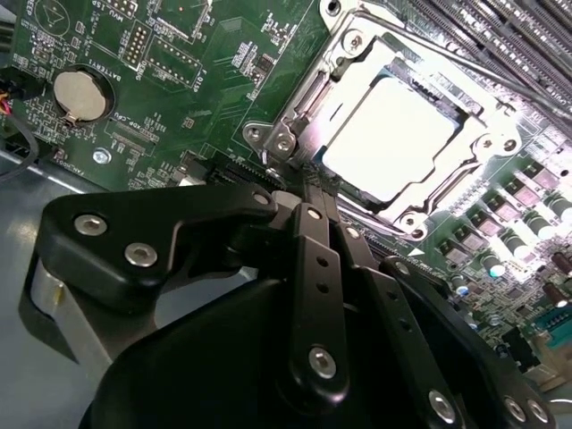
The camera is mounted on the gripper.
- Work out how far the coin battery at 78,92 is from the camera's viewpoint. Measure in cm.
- That's 13.8 cm.
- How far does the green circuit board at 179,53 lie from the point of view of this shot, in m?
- The camera is 0.135 m from the green circuit board at 179,53.
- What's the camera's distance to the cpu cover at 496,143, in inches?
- Around 5.7 in.
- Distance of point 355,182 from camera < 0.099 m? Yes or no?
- No.
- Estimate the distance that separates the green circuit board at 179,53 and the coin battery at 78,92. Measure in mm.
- Approximately 43 mm.
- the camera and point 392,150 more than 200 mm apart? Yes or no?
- No.
